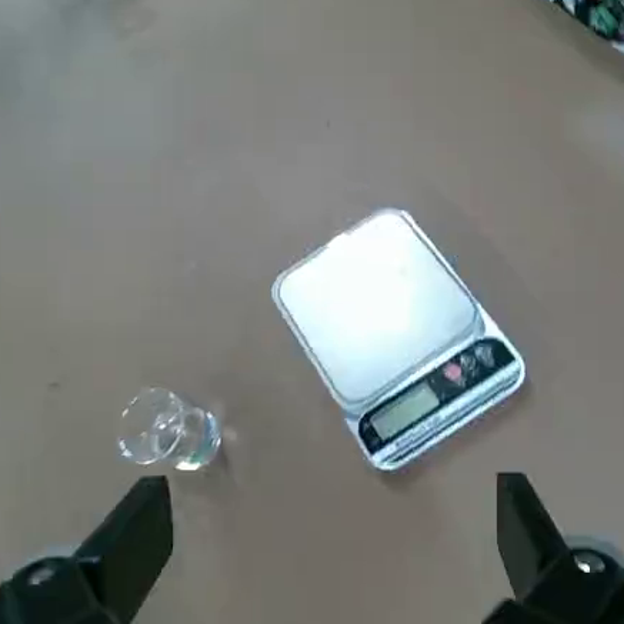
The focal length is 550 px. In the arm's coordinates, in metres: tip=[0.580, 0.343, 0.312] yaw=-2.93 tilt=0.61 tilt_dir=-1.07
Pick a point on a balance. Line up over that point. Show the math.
Balance: at (413, 359)
Where the gripper would land: (439, 530)
Offset right in the image ≈ -0.009 m
Offset up in the image ≈ 0.124 m
Image right, in the arm's axes = (cos(yaw), sin(yaw)) = (cos(-2.93), sin(-2.93)) = (-0.978, -0.210)
Image up, in the arm's axes = (-sin(yaw), cos(yaw)) = (0.210, -0.978)
Move = offset right × image right + offset up × image up = -0.009 × (-0.978, -0.210) + 0.124 × (0.210, -0.978) = (0.035, -0.119) m
New position = tip + move = (0.580, 0.343) + (0.035, -0.119) = (0.615, 0.224) m
Distance to move = √(0.035² + (-0.119)²) = 0.124 m
Lined up to begin with (within 0.02 m)? 0.124 ≥ 0.02, so no
